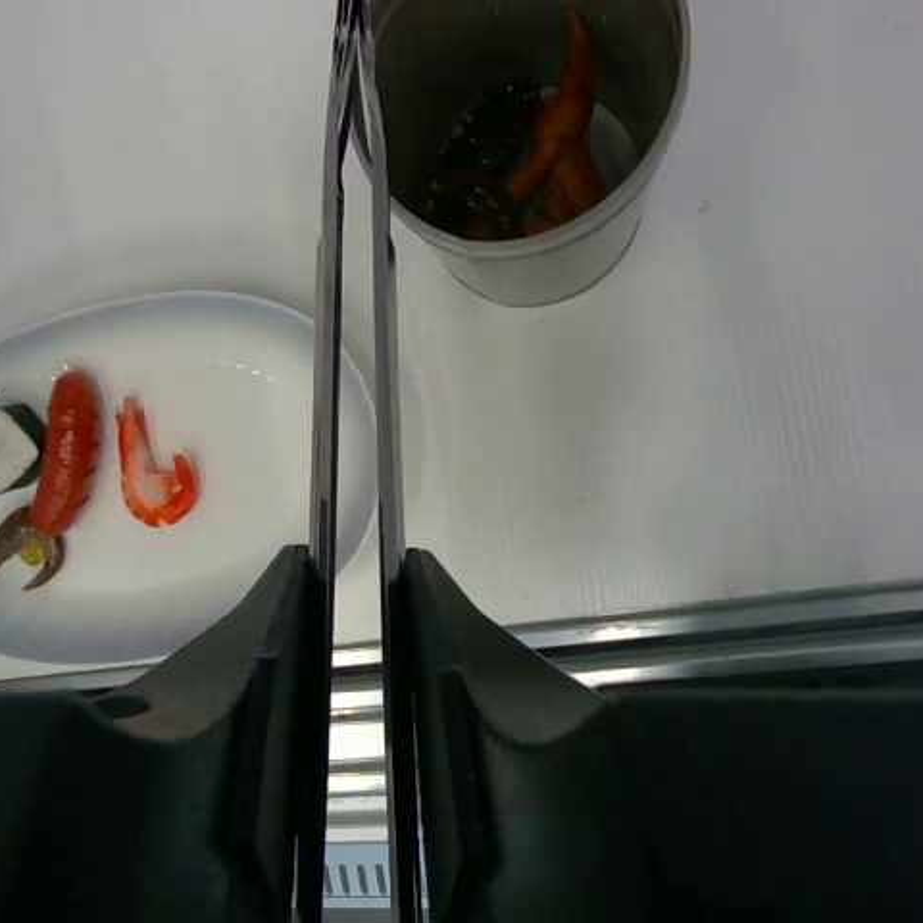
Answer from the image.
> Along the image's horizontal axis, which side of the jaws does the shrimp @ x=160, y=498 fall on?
Left
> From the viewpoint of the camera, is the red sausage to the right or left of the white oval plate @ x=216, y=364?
Left
